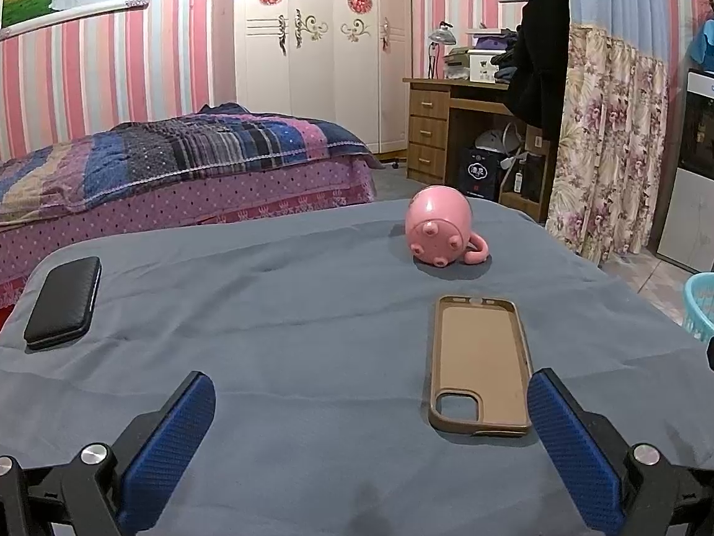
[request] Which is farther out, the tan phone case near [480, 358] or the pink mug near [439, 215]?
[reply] The pink mug is the more distant one.
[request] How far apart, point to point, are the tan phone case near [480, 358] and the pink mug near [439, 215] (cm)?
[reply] Around 17.3 cm, point to point.
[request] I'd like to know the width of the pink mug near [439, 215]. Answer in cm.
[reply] Roughly 7.7 cm.
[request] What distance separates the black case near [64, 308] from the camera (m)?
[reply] About 0.305 m.
